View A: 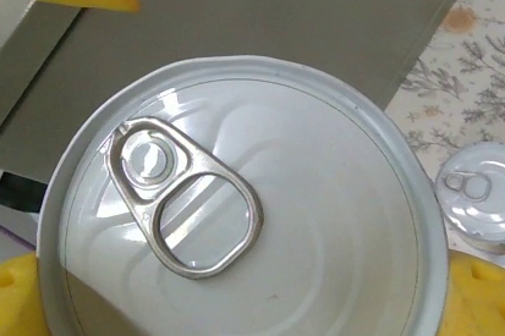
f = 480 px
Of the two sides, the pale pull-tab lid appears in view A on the left.
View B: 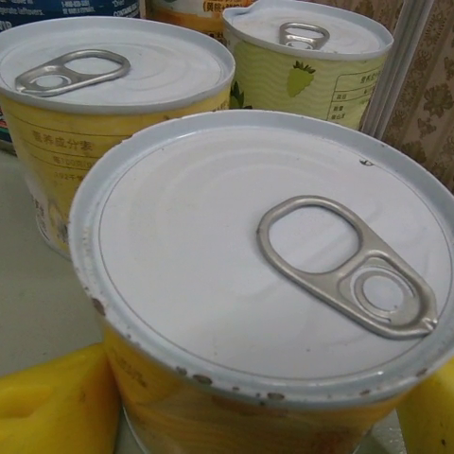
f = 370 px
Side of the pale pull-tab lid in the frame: right.
